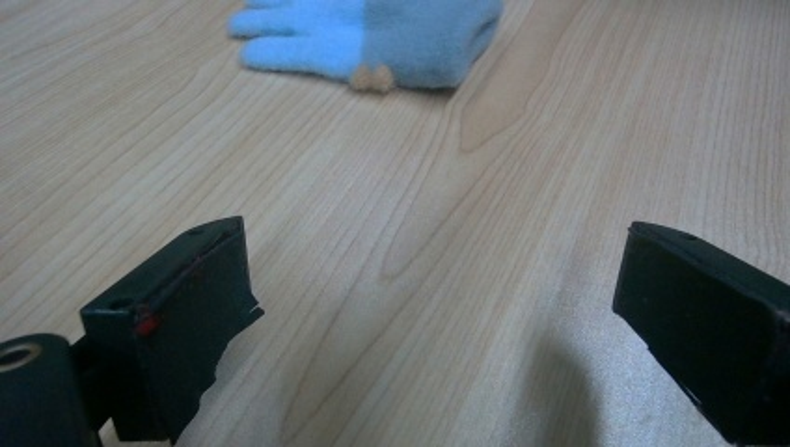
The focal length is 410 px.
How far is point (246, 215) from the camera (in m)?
0.14
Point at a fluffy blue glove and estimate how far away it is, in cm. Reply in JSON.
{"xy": [379, 43], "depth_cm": 16.9}
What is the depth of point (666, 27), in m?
0.19
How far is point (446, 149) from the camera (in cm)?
15.1
